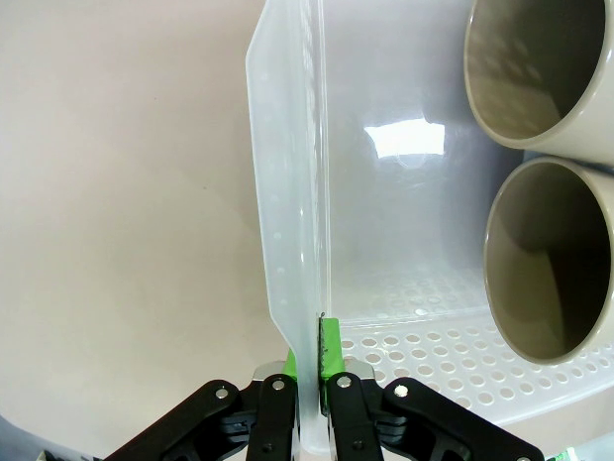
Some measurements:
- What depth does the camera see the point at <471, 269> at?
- about 216 mm
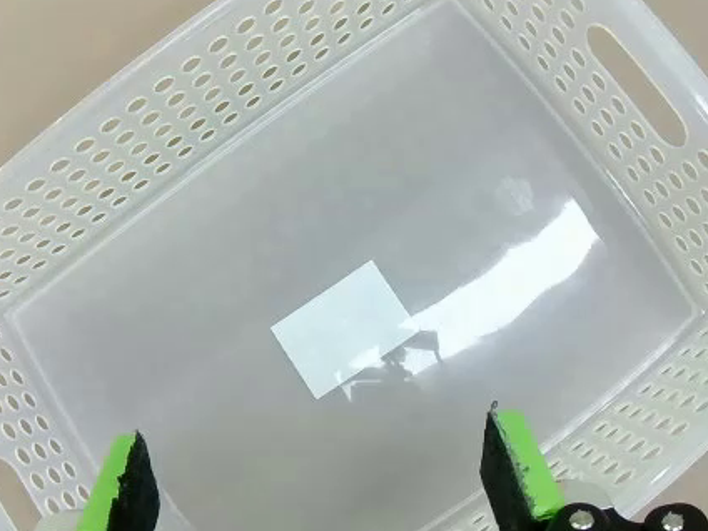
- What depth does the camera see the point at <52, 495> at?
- about 209 mm
